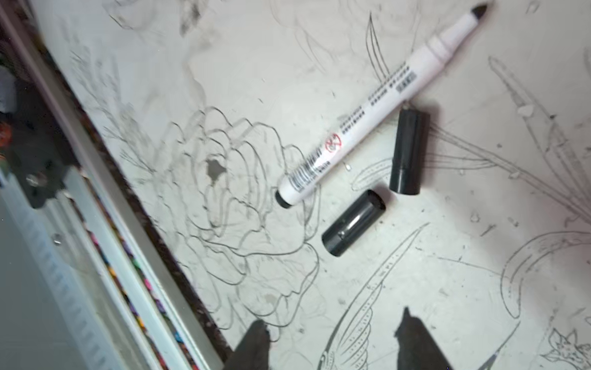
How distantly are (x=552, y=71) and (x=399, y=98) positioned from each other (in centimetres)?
5.9

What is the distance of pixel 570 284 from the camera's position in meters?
0.129

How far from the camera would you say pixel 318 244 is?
0.188m

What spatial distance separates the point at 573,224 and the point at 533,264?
0.072ft

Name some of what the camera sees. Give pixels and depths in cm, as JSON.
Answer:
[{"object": "loose pen", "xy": [381, 105], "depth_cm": 14.1}]

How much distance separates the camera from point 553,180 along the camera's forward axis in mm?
124

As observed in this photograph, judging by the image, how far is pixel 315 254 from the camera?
0.190 metres

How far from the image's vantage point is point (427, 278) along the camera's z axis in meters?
0.160

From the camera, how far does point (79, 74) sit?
0.271 meters

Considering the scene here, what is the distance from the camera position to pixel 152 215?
10.13 inches

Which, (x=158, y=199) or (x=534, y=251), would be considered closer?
(x=534, y=251)

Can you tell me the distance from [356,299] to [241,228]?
0.259ft

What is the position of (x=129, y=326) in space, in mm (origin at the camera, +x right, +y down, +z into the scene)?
(-127, 101, 293)

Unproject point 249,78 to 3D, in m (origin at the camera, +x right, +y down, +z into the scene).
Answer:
(-0.025, -0.056, 0.189)

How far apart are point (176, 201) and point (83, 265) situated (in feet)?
0.397

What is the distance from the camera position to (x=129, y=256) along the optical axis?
281 mm

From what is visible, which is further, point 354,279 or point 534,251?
point 354,279

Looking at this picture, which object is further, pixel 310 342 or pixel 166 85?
pixel 166 85
